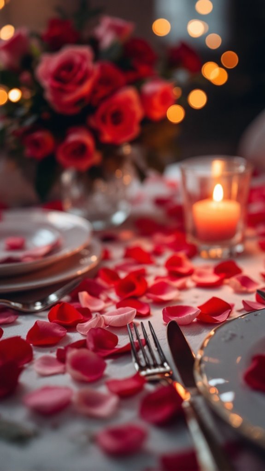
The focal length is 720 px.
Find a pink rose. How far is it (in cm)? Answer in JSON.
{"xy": [67, 78], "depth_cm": 71.9}
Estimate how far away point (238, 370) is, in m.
0.479
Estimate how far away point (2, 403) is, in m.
0.491
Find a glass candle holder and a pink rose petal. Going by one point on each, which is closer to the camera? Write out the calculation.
Glass candle holder: at (215, 203), depth ≈ 70.8 cm
Pink rose petal: at (48, 399), depth ≈ 48.1 cm
Comparison: 48.1 < 70.8
Closer to the camera: pink rose petal
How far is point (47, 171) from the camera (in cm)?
76.3
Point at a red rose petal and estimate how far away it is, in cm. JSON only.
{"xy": [121, 439], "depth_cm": 45.4}
